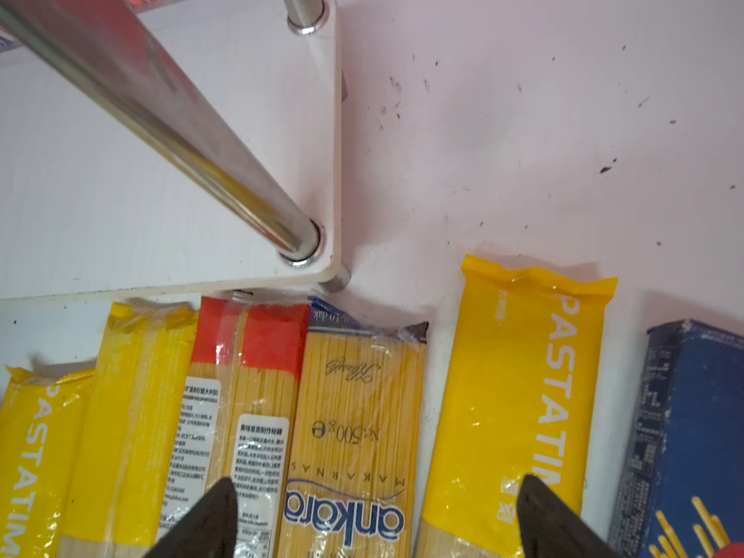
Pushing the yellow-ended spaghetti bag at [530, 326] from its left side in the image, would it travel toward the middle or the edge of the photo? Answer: the edge
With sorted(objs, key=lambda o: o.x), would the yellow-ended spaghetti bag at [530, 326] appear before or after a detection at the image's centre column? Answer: after
